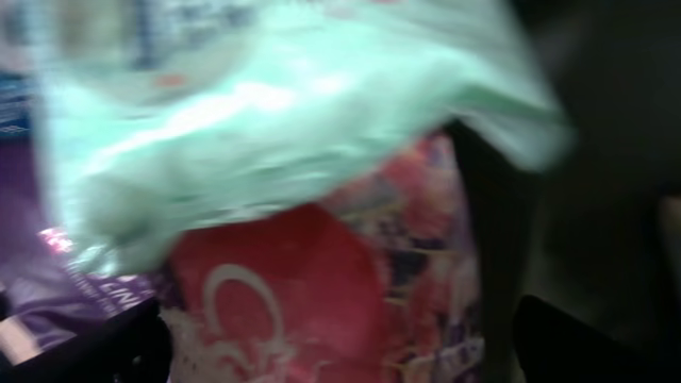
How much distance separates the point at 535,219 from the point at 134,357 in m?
0.118

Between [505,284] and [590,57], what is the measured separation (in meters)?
0.074

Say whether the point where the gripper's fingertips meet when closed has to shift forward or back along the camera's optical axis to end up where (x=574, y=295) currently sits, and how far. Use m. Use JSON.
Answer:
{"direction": "forward", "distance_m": 0.022}

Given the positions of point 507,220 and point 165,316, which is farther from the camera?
point 507,220

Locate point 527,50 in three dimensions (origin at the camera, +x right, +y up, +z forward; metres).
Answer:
(0.051, 0.040, 0.095)

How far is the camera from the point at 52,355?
6.1cm

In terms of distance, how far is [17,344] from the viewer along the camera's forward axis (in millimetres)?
127

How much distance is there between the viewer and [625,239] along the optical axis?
0.354 feet

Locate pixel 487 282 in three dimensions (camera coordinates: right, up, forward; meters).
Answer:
(0.049, -0.031, 0.117)

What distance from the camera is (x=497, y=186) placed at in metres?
0.108

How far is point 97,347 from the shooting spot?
0.066 m

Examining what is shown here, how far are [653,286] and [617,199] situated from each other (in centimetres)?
3.3

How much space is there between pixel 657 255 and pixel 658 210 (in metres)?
0.016

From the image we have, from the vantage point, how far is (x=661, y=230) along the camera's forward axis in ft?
0.334

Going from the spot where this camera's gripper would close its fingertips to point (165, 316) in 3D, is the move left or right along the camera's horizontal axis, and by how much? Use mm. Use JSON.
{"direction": "left", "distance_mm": 46}

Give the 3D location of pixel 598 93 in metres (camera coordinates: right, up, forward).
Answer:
(0.072, 0.028, 0.097)

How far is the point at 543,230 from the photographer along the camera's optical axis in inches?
4.39

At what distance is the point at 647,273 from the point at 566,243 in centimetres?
2.6

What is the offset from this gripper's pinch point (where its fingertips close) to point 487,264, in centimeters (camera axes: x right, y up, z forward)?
(5.0, 1.0, 2.0)

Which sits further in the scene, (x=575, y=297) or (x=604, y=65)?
(x=575, y=297)

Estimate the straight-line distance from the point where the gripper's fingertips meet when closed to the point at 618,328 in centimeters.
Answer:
9.8

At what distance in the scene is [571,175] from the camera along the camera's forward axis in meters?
0.105

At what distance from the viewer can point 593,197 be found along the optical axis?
0.348ft

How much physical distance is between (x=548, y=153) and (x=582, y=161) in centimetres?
1.0

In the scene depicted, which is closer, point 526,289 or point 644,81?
point 644,81
